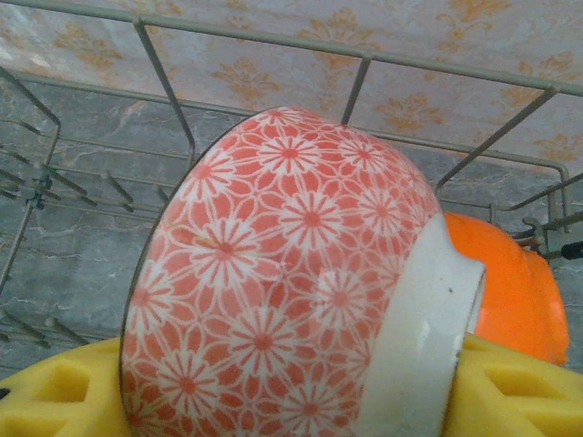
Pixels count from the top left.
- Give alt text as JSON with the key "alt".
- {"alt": "A red and white floral bowl between yellow gripper fingers, with a wire rack and an orange object behind it"}
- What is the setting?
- A wire dish rack
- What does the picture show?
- Yellow gripper fingers are on either side of a tilted bowl with a red and white flower pattern, in front of a wire rack and a bright orange object.
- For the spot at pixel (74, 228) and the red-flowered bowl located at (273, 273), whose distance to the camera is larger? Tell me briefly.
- The spot at pixel (74, 228).
